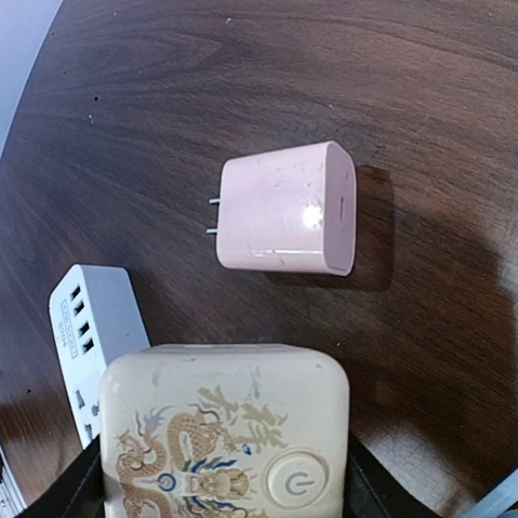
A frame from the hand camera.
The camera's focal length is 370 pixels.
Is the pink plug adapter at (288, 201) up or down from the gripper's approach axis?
Move the gripper up.
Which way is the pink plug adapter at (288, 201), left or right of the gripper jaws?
Right, as far as I can tell.
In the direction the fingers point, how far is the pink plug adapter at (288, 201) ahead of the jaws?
Around 4.7 centimetres forward.
